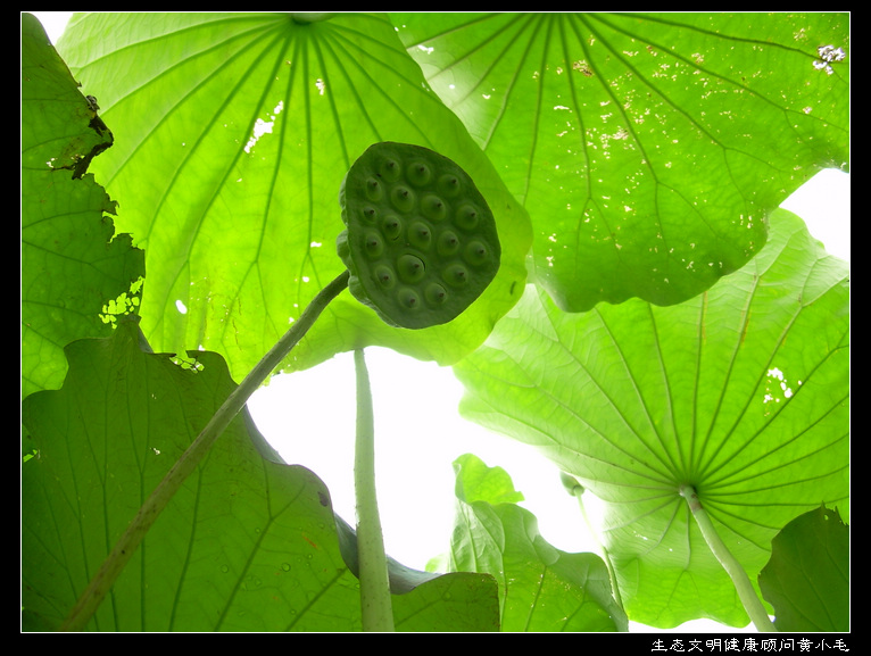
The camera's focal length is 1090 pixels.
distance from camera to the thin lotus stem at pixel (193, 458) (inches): 19
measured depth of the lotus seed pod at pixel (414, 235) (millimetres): 556
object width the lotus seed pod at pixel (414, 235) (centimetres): 10
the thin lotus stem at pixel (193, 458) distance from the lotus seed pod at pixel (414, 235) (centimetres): 16
